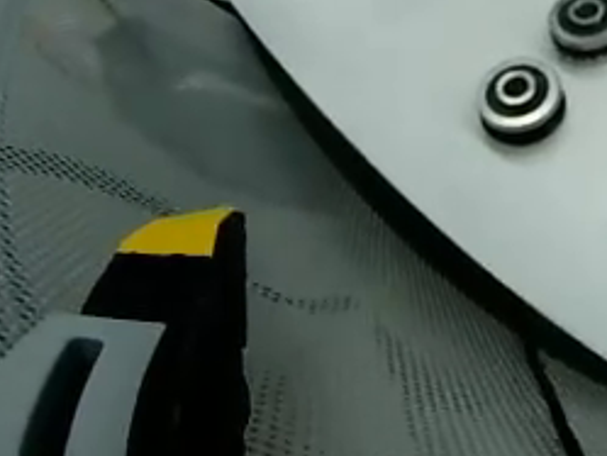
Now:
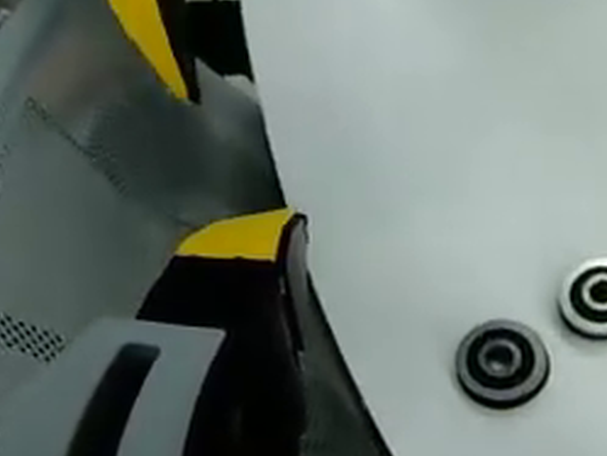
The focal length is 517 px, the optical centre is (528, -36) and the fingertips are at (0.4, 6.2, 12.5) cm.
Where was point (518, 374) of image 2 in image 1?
[534, 99]
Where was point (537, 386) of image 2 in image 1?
[553, 111]
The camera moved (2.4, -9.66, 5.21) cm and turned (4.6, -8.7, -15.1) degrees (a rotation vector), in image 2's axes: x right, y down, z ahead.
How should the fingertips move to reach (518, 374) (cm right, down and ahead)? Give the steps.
In image 1: (534, 99)
Lens distortion: too large to triangulate
Depth ≈ 17.5 cm
Right of the camera ≈ -0.4 cm
Down from the camera ≈ 18.0 cm
Offset = (right, down, depth) − fingertips = (-0.4, 18.0, 17.5) − (0.4, 6.2, 12.5) = (-0.8, 11.8, 5.0) cm
Between the fingers? no
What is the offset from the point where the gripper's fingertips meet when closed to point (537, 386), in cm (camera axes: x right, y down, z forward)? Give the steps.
In image 1: (553, 111)
Lens distortion: too large to triangulate
Depth ≈ 17.2 cm
Right of the camera ≈ 0.4 cm
Down from the camera ≈ 18.6 cm
Offset = (right, down, depth) − fingertips = (0.4, 18.6, 17.2) − (0.4, 6.2, 12.5) = (0.0, 12.4, 4.7) cm
Between the fingers? no
